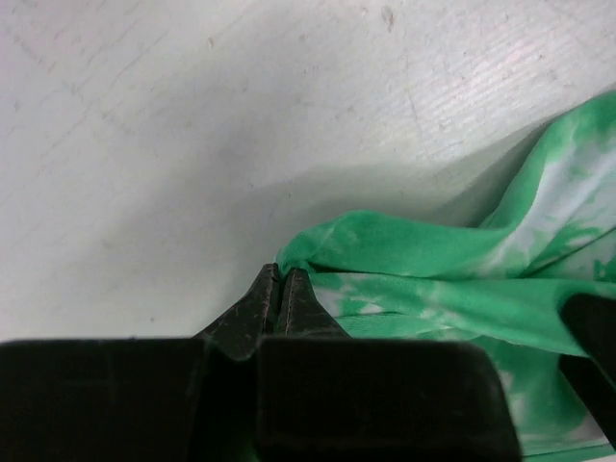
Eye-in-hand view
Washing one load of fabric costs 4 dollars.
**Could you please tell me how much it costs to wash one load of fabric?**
It costs 4 dollars to wash one load.

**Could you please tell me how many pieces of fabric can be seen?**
There is one piece of fabric.

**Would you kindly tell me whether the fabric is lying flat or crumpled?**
Crumpled, with folds

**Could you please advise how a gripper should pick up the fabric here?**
Pinch an edge and lift gently

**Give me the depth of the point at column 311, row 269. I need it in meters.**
0.166 m.

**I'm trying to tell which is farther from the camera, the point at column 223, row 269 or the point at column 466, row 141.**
The point at column 223, row 269.

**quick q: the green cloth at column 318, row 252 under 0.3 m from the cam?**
Yes.

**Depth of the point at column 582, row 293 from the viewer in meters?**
0.157 m.

